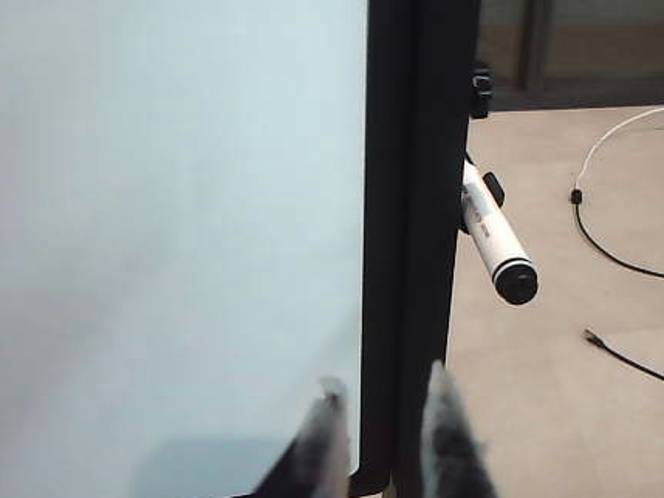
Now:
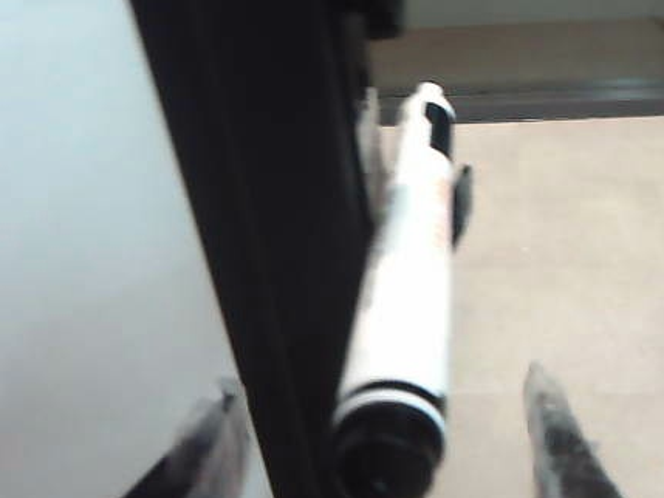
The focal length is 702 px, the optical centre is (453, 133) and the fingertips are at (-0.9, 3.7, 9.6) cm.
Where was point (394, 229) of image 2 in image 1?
[480, 204]
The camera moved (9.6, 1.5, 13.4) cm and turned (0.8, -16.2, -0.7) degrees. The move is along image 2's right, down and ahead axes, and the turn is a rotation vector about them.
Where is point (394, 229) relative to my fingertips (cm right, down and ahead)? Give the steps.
Match in image 1: (480, 204)
Lens distortion: small
With the camera's turn undone = (480, 204) rotated by (-0.8, 16.2, 0.7) degrees = (686, 220)
Shift in x = 686 - 394 = 292 px
Pixels from centre = 686 - 453 = 233 px
Depth = (focal length * move right - pixels from centre * move ahead) / shift = (702 * 9.6 - 233 * 13.4) / 292 = (6739.2 - 3122.2) / 292 = 3617 / 292 = 12.4 cm
Right of the camera = (x - centre x) * depth / focal length = (394 - 453) * 12.4 / 702 = -1.0 cm
Down from the camera = (y - centre y) * depth / focal length = (229 - 133) * 12.4 / 702 = 1.7 cm
From the fingertips = (right, down, depth) - fingertips = (-1.0, 1.7, 12.4) - (-0.9, 3.7, 9.6) = (-0.1, -2.0, 2.8) cm
Would closing now pinch that exact spot? no
